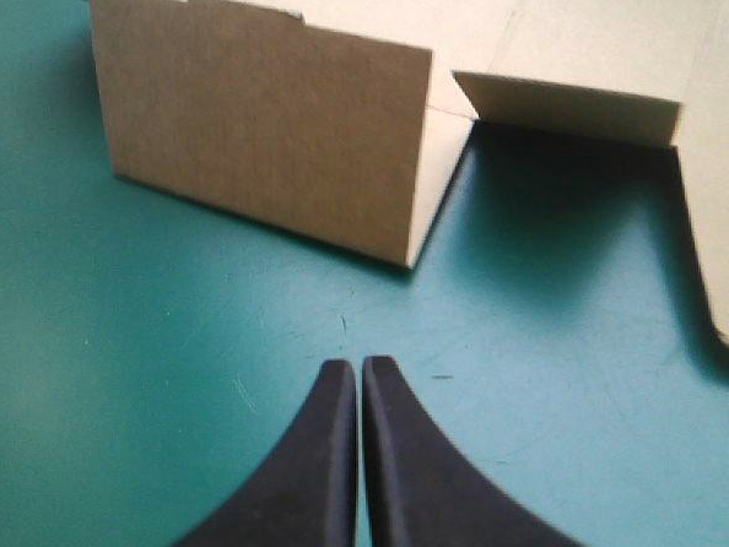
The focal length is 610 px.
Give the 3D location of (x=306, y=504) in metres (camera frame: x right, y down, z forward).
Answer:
(-0.007, 0.027, 0.071)

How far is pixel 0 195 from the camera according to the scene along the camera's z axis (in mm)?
339

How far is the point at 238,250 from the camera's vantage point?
0.311 m

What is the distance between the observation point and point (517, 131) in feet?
1.125

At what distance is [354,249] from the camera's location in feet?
1.007

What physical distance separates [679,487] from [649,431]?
22 millimetres

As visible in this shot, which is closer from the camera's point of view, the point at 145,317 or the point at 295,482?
the point at 295,482

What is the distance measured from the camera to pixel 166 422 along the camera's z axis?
0.265m

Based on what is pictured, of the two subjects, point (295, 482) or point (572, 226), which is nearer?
point (295, 482)

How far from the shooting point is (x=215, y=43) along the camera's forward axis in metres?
0.270

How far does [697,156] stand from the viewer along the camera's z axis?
12.88 inches

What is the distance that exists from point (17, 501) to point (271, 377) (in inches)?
4.42

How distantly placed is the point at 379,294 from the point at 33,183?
0.211 m

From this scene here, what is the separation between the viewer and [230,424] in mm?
264

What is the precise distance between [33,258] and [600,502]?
289 mm

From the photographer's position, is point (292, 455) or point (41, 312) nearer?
point (292, 455)

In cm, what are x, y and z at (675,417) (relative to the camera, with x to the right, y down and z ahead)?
(12.7, 5.9, 25.7)
